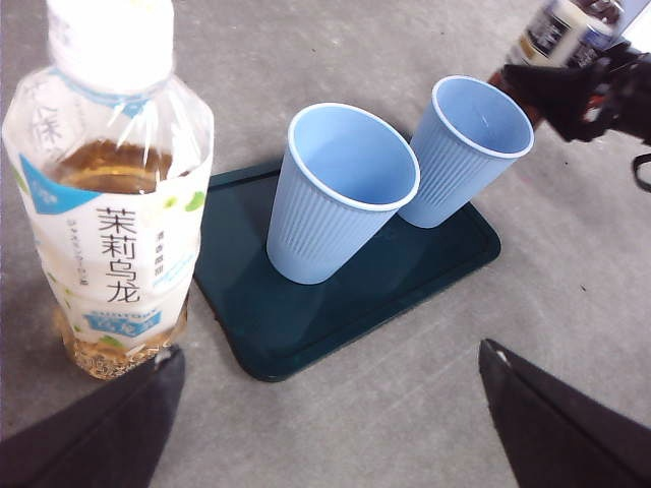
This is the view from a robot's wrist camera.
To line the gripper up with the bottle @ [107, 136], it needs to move 6.5cm to the left.
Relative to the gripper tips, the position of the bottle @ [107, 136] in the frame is higher.
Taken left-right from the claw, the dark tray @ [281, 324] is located 3.6cm to the left.
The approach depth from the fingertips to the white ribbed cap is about 2.1cm.
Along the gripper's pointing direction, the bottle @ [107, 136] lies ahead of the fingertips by 2.9cm.
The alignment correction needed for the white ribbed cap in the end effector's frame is 5.6cm to the left and 7.7cm up.
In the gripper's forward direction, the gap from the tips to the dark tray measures 17.0cm.
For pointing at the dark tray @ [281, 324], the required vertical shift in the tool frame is down.
